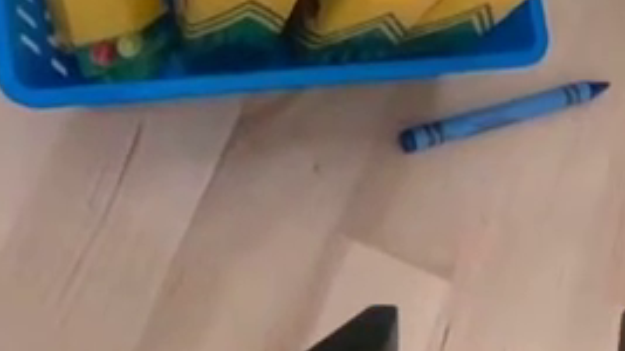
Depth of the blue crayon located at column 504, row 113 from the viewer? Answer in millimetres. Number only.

287

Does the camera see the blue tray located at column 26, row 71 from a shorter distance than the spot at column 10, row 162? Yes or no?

yes

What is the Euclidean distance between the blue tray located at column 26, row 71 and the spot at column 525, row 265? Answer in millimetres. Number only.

180

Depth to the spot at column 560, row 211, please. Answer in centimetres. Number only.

29.0

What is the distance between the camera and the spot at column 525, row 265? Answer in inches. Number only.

11.2

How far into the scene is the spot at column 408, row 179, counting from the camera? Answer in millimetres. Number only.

279

